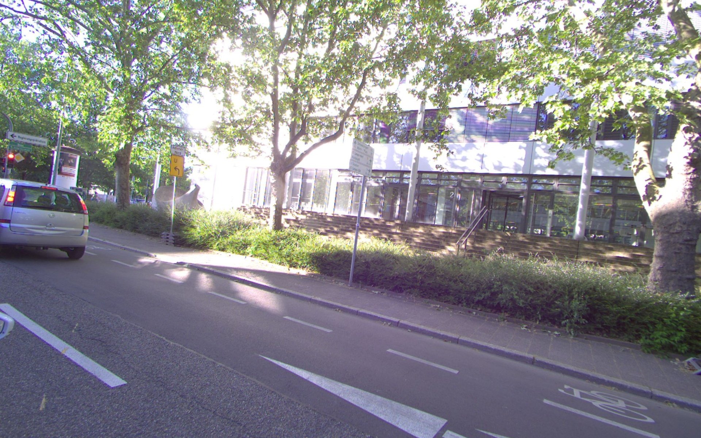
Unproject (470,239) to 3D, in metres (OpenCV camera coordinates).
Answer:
(5.14, 0.45, 15.60)

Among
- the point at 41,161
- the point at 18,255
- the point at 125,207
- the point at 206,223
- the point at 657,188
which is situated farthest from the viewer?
the point at 41,161

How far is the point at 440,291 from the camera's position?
8.35 meters

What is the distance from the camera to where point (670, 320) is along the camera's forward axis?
6104 mm

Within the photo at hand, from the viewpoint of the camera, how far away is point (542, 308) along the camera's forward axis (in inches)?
283

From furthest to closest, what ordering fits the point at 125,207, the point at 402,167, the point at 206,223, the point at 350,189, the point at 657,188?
the point at 350,189, the point at 402,167, the point at 125,207, the point at 206,223, the point at 657,188

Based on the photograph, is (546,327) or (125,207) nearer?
(546,327)

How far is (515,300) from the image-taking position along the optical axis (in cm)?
742

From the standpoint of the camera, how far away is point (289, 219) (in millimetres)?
21017

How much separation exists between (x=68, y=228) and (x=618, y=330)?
11341mm

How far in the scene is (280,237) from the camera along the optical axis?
11513 millimetres

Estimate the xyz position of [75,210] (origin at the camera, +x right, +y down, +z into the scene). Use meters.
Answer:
(-6.51, -0.43, 8.46)

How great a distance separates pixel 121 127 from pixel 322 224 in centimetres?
1016

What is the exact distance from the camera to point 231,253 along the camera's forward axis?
11996mm

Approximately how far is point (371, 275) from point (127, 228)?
11.8 m

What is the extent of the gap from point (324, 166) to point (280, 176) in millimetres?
14749

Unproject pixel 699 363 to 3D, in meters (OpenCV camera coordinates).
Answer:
(5.56, 2.08, 5.76)

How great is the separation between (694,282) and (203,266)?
35.1 feet

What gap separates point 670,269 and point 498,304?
3065 millimetres

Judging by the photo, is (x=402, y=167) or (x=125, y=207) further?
(x=402, y=167)

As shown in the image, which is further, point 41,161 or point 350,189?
point 41,161

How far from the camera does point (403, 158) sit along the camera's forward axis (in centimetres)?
2300

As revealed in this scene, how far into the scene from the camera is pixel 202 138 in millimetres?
19200
